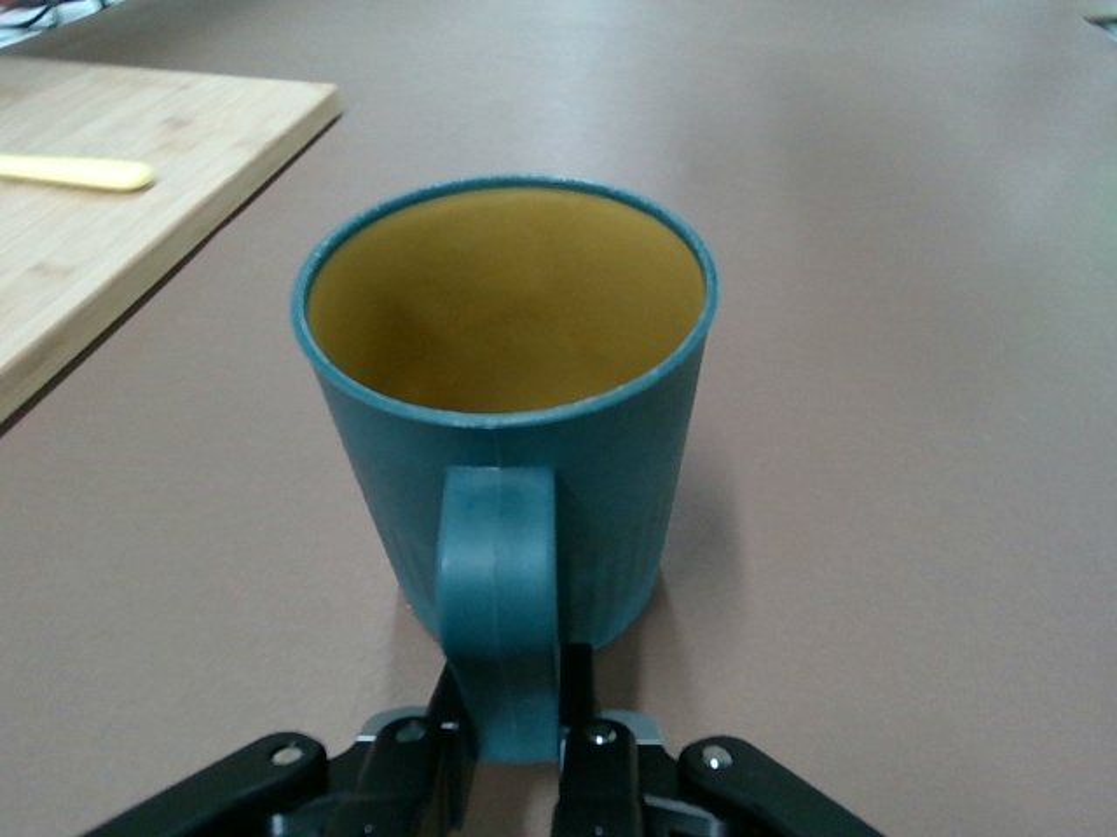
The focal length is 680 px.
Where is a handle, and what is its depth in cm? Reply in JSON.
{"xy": [498, 565], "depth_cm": 9.4}
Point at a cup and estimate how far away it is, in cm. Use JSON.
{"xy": [501, 330], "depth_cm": 16.7}
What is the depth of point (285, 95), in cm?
41.4
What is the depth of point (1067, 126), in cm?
46.6
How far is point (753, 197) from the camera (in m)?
0.37
